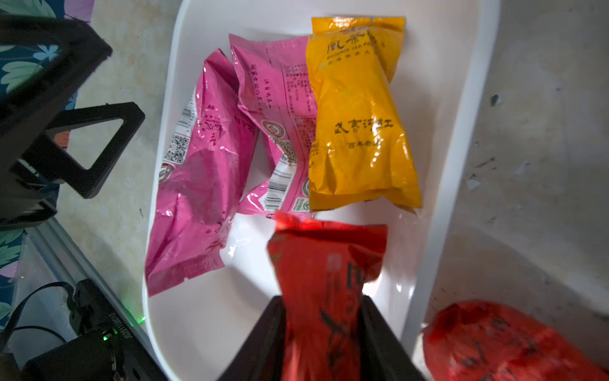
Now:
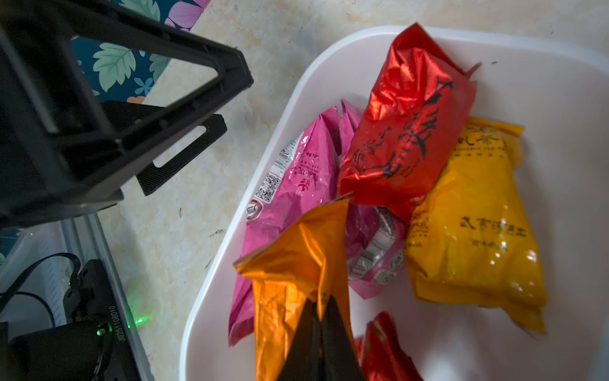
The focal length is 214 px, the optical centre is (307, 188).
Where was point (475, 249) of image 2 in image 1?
[353, 151]
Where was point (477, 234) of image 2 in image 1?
[351, 136]
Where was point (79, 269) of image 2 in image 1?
[73, 292]
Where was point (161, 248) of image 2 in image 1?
[135, 251]
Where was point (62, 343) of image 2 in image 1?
[74, 355]
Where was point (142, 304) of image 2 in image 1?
[136, 304]
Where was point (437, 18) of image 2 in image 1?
out of view
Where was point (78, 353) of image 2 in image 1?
[93, 359]
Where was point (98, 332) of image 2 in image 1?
[105, 338]
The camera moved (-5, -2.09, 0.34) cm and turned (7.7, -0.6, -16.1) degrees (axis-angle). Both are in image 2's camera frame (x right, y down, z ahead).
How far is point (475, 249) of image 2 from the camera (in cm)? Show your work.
In image 1: (353, 151)
Lens distortion: small
With the camera's turn undone = (353, 151) rotated by (-7.7, 0.6, 16.1) degrees = (359, 194)
Shift in x = 359 - 475 = -116 px
Pixels from centre = 359 - 307 = 52 px
Depth = (focal length × move right - pixels from centre × move ahead) / shift = (214 × (-5) - 52 × 0.34) / (-116) = (-1070 - 17.68) / (-116) = -1087.68 / (-116) = 9.4 cm
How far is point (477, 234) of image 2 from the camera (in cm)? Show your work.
In image 1: (351, 136)
Lens distortion: small
With the camera's turn undone = (351, 136) rotated by (-7.7, 0.6, 16.1) degrees = (361, 179)
Shift in x = 361 - 477 = -116 px
Pixels from centre = 361 - 307 = 54 px
Depth = (focal length × move right - pixels from centre × move ahead) / shift = (214 × (-5) - 54 × 0.34) / (-116) = (-1070 - 18.36) / (-116) = -1088.36 / (-116) = 9.4 cm
